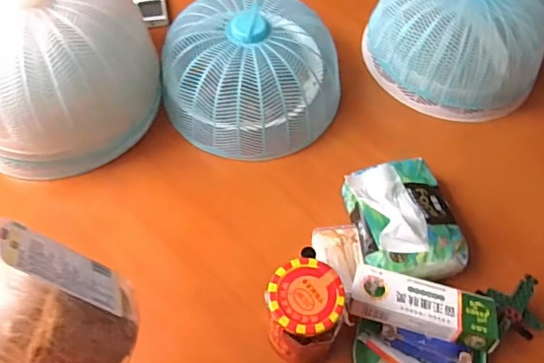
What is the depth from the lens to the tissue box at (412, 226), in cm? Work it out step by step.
Opposite edges: (390, 162), (431, 280)
True span across the view ≈ 13.6 cm
Apparent span = √((431 − 390)² + (280 − 162)²) = 125 px
Focal length ≈ 510 px
Depth = focal length × true span / apparent span = 510 × 13.6 / 125 = 55.5 cm
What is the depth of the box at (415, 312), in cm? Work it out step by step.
Opposite edges: (351, 286), (499, 328)
True span across the view ≈ 15.0 cm
Apparent span = √((499 − 351)² + (328 − 286)²) = 154 px
Depth = focal length × true span / apparent span = 510 × 15.0 / 154 = 49.7 cm
